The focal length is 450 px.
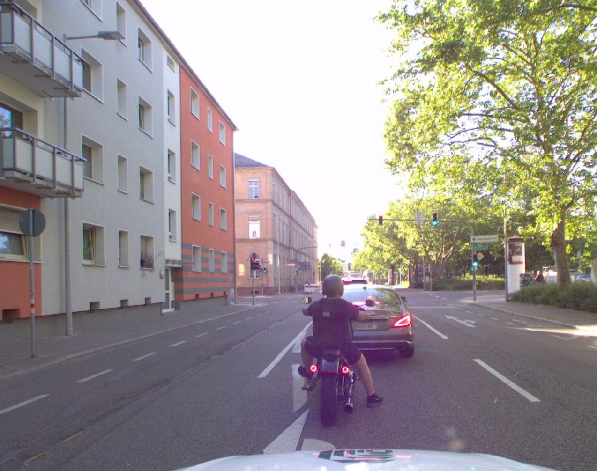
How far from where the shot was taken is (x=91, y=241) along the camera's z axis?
16340mm

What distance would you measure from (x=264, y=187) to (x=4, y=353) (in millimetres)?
40123

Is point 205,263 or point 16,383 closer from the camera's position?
point 16,383

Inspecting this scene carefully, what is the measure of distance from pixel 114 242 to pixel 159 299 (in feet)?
13.7

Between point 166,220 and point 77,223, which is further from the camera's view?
point 166,220

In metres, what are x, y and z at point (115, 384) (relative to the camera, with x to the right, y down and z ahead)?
(-2.85, 2.36, 7.42)

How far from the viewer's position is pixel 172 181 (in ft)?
73.8

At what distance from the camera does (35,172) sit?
11.5 meters

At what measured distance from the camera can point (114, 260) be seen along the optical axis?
55.2ft

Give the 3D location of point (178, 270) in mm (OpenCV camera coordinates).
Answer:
(-5755, 1772, 23120)

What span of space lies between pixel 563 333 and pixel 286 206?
4933 cm

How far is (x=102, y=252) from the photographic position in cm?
1629

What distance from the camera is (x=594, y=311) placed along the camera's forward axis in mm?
15659

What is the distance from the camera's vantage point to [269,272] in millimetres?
49084

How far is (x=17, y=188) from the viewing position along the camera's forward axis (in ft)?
40.3

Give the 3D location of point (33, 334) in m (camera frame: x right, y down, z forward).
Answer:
(-6.99, 2.66, 12.89)

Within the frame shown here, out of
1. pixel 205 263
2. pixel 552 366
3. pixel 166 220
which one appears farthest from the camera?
pixel 205 263

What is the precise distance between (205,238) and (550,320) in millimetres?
18455

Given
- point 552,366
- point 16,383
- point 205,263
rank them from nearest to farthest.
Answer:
1. point 552,366
2. point 16,383
3. point 205,263

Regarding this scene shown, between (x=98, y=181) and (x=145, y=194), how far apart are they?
382 centimetres

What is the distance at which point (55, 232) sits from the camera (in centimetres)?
1383

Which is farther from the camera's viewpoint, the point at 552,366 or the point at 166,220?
the point at 166,220

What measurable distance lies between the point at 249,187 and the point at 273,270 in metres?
9.19
